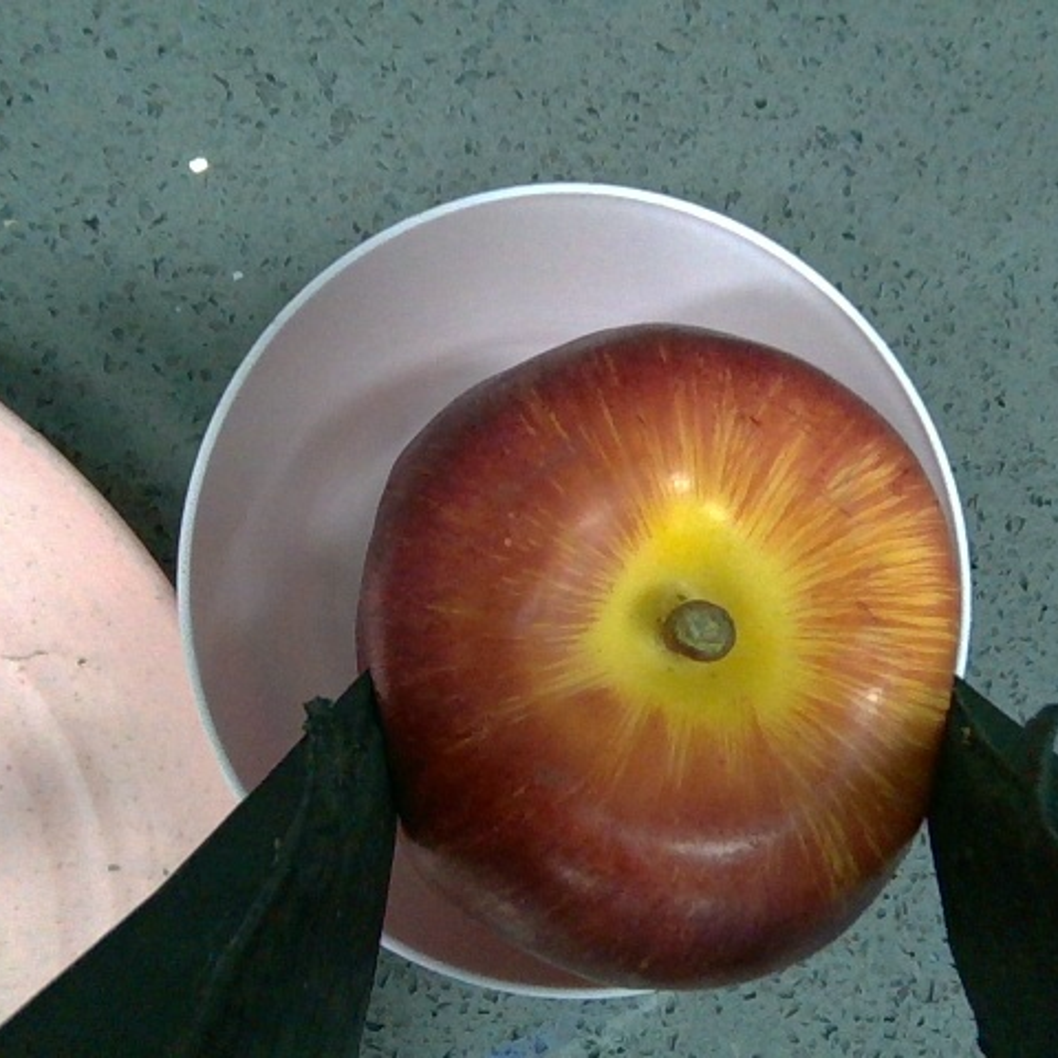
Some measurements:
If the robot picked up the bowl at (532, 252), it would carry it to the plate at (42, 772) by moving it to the left in the frame.
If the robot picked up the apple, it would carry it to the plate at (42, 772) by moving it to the left in the frame.
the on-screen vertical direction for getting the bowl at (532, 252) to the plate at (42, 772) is down
